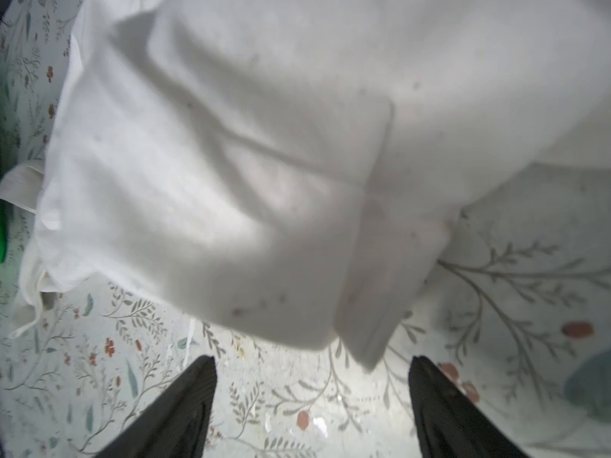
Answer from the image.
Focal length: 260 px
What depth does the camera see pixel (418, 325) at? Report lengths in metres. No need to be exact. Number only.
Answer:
0.11
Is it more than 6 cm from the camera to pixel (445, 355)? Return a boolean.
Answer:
true
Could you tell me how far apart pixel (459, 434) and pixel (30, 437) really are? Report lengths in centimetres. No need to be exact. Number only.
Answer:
51
